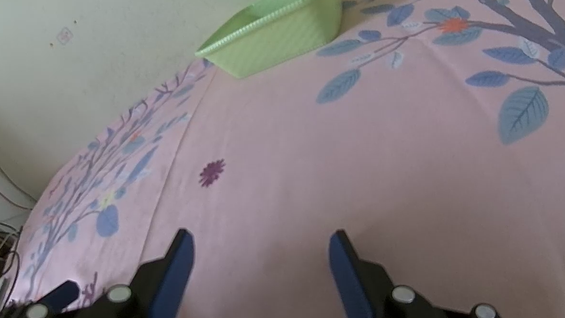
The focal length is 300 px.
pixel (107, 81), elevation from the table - 8.2 centimetres
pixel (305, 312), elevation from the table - 0.0 centimetres
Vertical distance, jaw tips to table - 1.6 centimetres
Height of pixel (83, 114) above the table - 6.6 centimetres
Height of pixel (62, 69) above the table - 16.9 centimetres
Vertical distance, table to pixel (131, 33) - 12.0 centimetres
